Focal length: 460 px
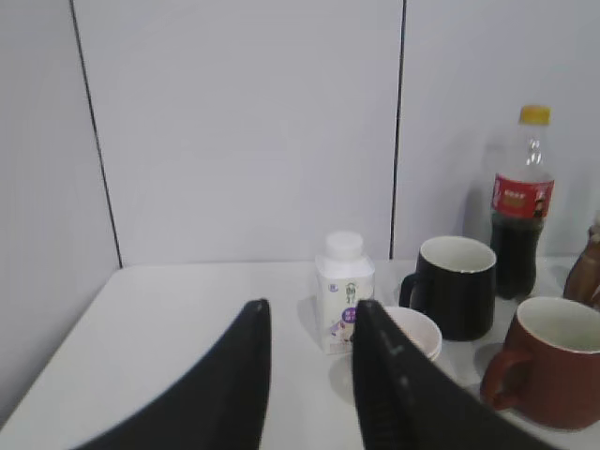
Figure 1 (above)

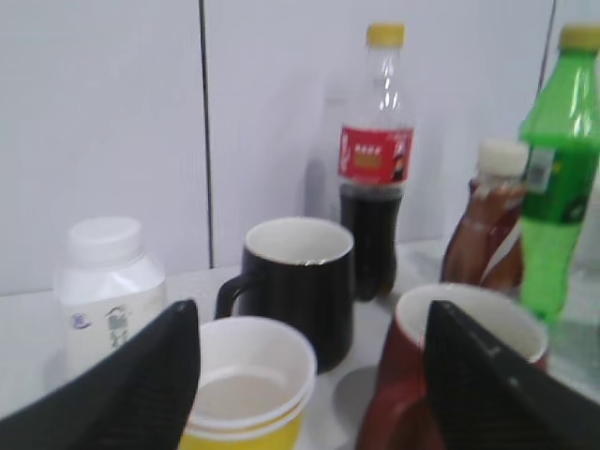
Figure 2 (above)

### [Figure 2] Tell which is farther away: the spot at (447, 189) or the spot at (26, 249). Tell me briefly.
the spot at (447, 189)

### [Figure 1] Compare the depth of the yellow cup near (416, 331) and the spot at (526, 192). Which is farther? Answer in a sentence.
The spot at (526, 192) is farther.

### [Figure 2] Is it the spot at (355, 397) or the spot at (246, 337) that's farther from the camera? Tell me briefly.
the spot at (355, 397)

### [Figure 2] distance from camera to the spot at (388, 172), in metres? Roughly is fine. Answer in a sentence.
That's 0.39 m.

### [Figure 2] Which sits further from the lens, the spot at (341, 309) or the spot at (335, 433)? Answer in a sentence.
My answer is the spot at (341, 309).

